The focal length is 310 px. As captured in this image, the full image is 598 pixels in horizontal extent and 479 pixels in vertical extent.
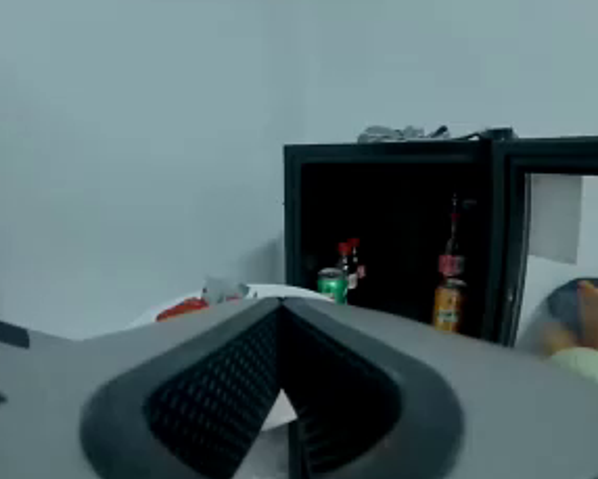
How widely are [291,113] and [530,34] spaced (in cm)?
72.3

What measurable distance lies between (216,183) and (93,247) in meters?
0.342

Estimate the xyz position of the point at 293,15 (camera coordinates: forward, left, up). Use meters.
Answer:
(0.856, 0.012, 0.722)

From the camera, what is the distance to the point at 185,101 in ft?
2.224

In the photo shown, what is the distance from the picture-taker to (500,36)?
612 millimetres

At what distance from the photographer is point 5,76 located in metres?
0.377

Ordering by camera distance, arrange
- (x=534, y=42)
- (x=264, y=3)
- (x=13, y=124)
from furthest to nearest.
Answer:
(x=264, y=3) → (x=534, y=42) → (x=13, y=124)

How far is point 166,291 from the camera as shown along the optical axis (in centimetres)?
74.1

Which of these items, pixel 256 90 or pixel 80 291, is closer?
pixel 80 291

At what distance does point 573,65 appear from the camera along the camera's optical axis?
551 millimetres

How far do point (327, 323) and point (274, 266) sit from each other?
94.3 centimetres

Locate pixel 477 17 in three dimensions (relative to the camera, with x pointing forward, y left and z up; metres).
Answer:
(0.621, -0.480, 0.541)

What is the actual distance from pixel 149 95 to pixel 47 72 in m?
0.224

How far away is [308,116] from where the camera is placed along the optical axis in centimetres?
93.5

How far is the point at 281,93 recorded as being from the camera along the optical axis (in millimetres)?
919

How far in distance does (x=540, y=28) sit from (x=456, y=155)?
1.843 ft

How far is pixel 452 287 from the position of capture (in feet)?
1.762

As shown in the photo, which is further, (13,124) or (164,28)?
(164,28)

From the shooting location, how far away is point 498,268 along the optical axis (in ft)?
1.287

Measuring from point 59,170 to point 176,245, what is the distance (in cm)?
31.7

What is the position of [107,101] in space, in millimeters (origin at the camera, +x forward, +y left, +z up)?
(540, 398, 265)

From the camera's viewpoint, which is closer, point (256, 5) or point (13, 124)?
point (13, 124)

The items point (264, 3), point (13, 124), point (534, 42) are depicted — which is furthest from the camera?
point (264, 3)
